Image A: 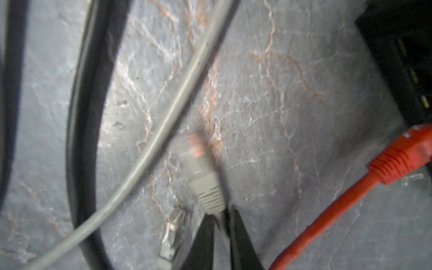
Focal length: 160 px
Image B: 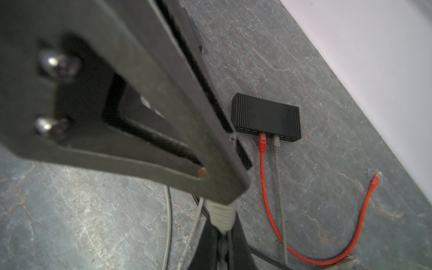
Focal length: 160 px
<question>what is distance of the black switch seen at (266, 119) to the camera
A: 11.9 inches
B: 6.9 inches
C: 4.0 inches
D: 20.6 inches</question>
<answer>A</answer>
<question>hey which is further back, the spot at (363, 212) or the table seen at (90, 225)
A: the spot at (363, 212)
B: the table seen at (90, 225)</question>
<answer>A</answer>
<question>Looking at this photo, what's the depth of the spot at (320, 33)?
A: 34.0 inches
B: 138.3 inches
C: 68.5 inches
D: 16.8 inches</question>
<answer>D</answer>
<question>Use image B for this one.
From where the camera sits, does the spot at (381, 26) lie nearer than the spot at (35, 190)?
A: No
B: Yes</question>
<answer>A</answer>
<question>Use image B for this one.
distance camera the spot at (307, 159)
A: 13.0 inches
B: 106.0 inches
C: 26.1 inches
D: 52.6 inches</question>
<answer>A</answer>
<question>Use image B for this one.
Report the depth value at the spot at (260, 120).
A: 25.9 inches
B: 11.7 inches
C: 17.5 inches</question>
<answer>B</answer>
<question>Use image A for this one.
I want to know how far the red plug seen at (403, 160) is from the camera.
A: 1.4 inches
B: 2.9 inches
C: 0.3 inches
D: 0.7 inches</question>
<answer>B</answer>
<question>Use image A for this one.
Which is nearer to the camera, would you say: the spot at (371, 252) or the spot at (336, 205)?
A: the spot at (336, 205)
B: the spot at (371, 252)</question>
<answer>A</answer>
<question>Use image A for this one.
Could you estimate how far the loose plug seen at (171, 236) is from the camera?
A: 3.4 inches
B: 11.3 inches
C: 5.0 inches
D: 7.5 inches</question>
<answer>A</answer>
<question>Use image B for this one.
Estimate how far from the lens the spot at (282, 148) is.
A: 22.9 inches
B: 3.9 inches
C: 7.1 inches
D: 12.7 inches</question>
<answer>D</answer>
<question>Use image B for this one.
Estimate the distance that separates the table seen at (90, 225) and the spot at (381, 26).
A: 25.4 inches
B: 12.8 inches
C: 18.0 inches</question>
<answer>A</answer>
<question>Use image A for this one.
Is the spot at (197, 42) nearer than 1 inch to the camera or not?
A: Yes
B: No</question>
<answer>B</answer>
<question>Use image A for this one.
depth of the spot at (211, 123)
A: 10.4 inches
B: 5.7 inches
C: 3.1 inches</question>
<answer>C</answer>
